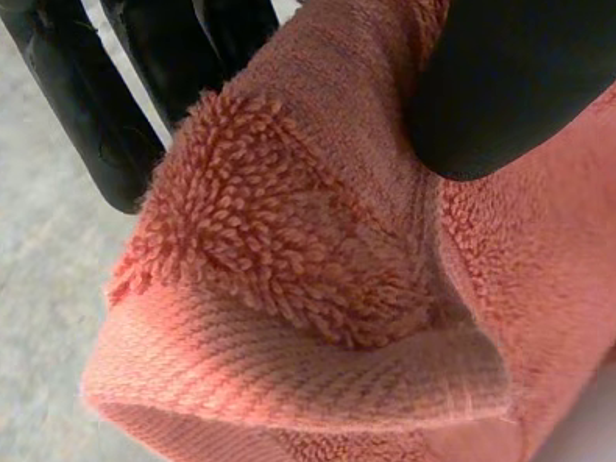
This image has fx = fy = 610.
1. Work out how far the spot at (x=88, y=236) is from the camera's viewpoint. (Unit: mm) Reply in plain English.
Somewhere near 631 mm.
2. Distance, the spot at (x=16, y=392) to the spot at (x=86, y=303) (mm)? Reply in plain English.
~106 mm
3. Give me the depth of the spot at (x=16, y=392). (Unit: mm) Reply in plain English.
Somewhere near 602 mm.
